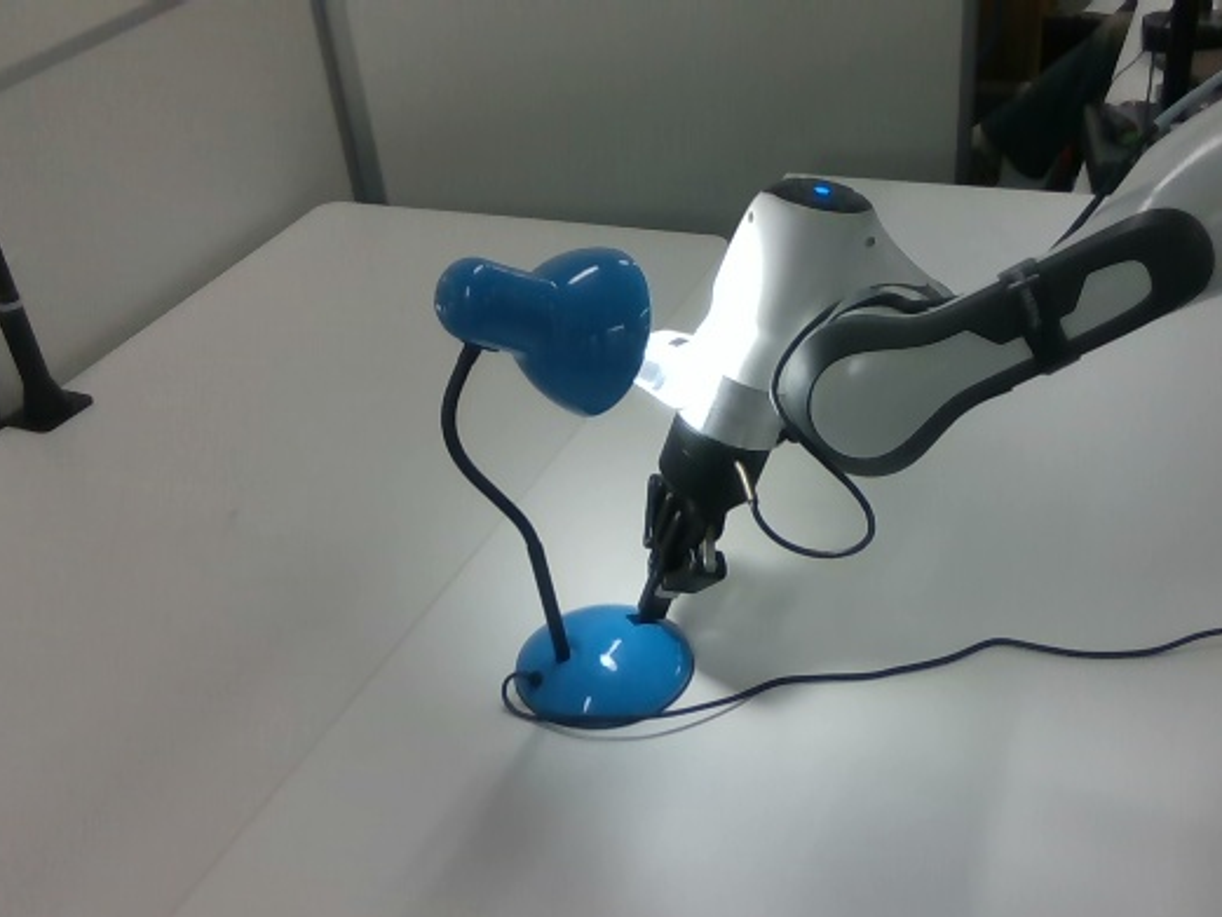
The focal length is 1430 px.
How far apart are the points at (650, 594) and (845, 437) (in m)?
0.286
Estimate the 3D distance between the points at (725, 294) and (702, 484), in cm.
14.0
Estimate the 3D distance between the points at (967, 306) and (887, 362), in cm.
5.6
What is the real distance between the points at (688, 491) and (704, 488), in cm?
1.2
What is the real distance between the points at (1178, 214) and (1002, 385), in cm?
13.4
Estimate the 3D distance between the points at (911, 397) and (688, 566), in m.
0.252
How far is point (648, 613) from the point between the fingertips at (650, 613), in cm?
1.4
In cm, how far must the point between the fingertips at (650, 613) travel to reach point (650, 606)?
1.7
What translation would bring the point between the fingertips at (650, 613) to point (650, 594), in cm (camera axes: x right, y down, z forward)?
0.1, -1.5, -2.1
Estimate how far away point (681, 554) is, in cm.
106.2
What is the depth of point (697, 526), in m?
1.031
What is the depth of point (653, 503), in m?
1.107
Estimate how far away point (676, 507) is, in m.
1.066
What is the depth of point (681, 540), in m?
1.053
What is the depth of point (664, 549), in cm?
106.4
